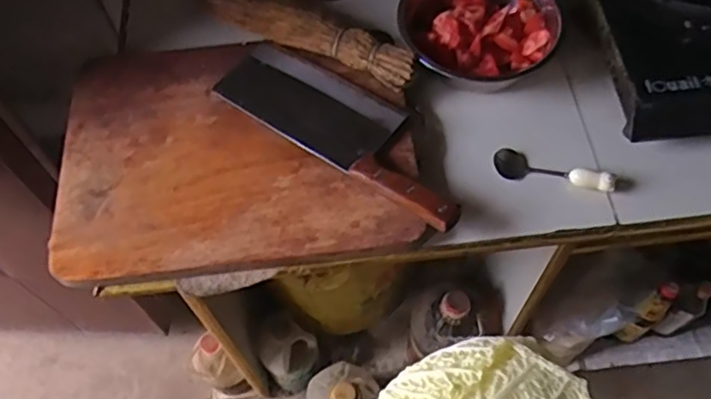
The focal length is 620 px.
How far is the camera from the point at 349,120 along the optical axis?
0.729 meters

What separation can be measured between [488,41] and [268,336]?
27.93 inches

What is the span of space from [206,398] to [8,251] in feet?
1.787

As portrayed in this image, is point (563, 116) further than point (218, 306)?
No

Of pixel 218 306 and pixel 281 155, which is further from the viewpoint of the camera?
pixel 218 306

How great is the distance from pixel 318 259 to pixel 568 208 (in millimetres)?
288

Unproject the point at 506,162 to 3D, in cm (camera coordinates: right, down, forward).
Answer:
(17.5, -4.3, 72.1)

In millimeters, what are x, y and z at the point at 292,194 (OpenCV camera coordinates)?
(-69, -5, 689)

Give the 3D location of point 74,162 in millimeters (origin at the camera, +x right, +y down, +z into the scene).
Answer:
(-323, -43, 719)

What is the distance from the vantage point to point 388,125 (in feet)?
2.365

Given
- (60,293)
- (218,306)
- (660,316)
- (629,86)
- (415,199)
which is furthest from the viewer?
(60,293)

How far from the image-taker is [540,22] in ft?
2.591

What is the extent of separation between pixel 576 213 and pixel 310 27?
1.268 ft

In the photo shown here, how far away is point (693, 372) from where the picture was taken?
4.674 ft

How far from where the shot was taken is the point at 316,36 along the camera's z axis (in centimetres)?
76.5

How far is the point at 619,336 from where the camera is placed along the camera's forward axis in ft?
4.704

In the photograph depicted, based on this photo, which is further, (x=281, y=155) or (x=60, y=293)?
(x=60, y=293)

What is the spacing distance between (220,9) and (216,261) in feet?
1.218

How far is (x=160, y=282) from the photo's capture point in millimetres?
662

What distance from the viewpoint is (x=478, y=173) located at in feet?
2.385

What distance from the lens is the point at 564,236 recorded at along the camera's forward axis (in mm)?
692

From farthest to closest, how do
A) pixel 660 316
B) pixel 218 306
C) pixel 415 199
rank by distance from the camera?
pixel 660 316 > pixel 218 306 > pixel 415 199

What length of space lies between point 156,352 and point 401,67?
1.077 meters
